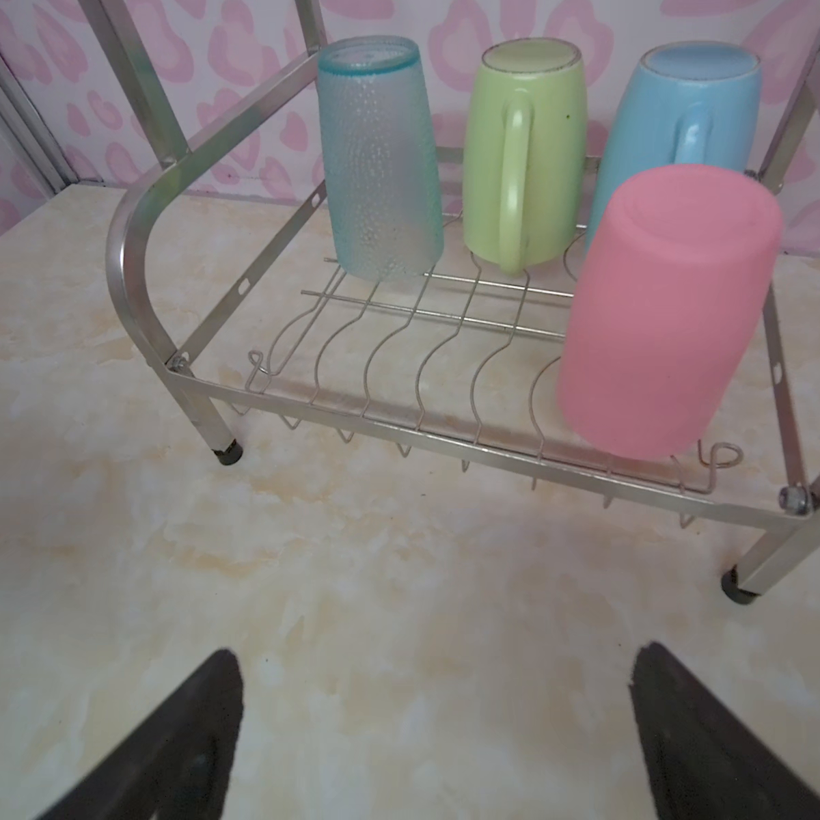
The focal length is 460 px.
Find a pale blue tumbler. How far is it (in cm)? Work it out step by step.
Location: (378, 141)
Endpoints: (323, 163), (434, 151)
Span in the image = sqrt((434 - 323)**2 + (163 - 151)**2) = 112 px
Actual span ~ 6.8 cm
Distance = focal length * actual span / span in the image = 460 * 6.8 / 112 = 27.9 cm
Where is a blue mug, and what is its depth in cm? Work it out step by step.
Location: (689, 109)
Endpoints: (610, 133), (744, 166)
Span in the image = sqrt((744 - 610)**2 + (166 - 133)**2) = 138 px
Actual span ~ 7.1 cm
Distance = focal length * actual span / span in the image = 460 * 7.1 / 138 = 23.7 cm
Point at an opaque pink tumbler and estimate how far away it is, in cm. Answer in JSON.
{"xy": [684, 249], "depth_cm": 15.3}
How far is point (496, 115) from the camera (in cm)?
25.9
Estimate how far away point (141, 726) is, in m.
0.07
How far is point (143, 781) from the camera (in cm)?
6.5
